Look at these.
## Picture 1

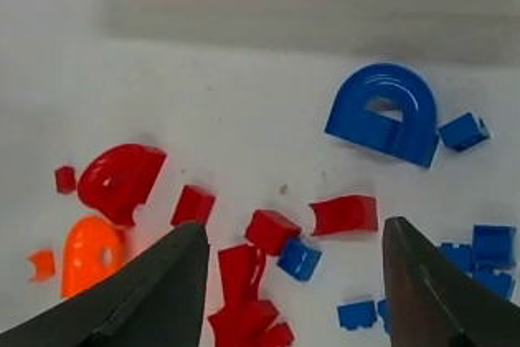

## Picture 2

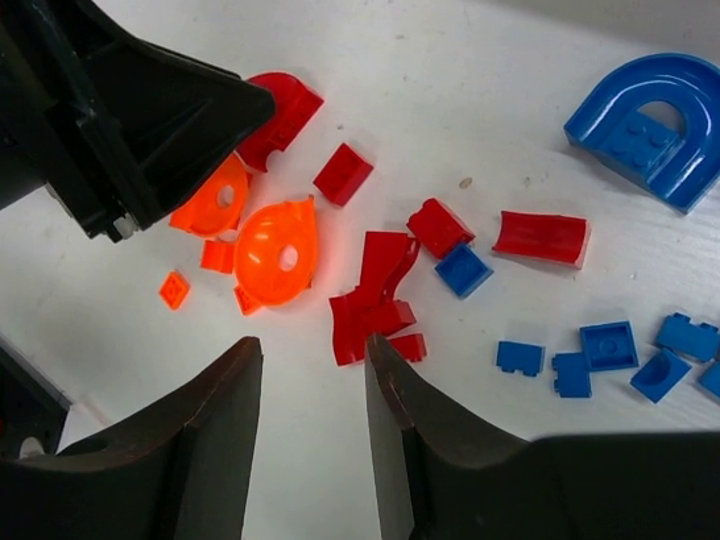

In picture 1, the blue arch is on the right.
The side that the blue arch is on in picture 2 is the right.
